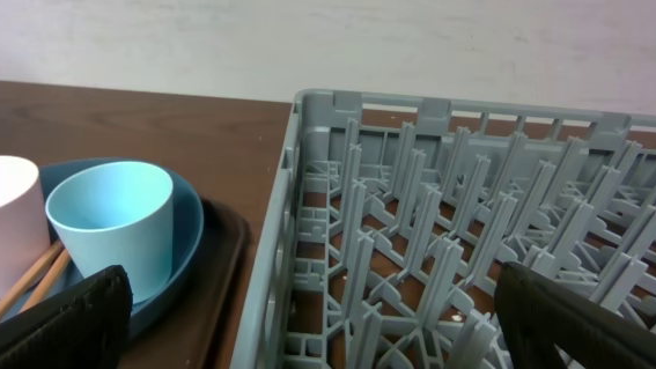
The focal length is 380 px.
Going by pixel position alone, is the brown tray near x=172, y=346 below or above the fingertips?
Below

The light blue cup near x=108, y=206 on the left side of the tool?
Yep

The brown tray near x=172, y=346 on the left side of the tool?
Yep

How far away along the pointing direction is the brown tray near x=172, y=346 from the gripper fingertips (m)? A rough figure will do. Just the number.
0.10

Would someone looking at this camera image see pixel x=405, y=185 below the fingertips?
Nope

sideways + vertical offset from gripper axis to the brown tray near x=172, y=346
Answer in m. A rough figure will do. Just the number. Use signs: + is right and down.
-0.09, 0.14

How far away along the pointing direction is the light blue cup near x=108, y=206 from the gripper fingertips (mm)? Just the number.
166

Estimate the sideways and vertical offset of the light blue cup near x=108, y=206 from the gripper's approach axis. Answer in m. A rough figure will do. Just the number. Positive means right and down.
-0.15, 0.08

